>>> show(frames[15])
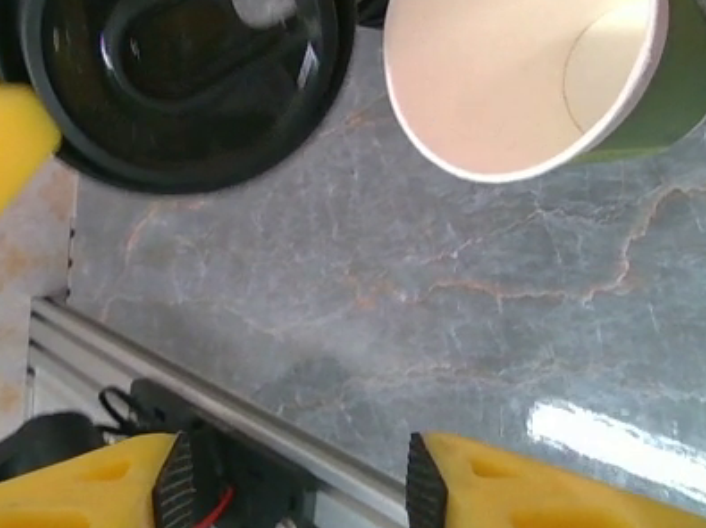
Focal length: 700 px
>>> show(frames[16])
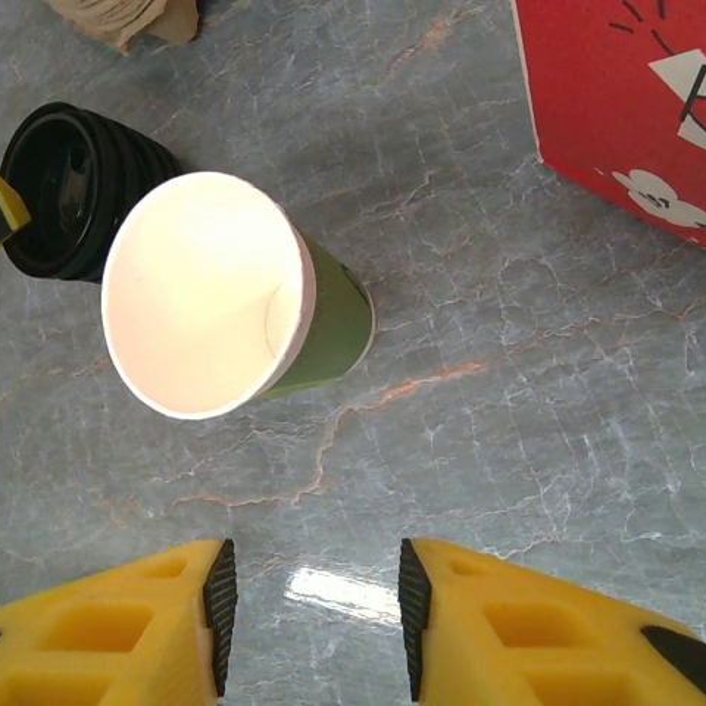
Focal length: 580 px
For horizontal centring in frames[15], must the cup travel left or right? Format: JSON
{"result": "left"}

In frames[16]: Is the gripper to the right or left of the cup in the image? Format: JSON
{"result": "right"}

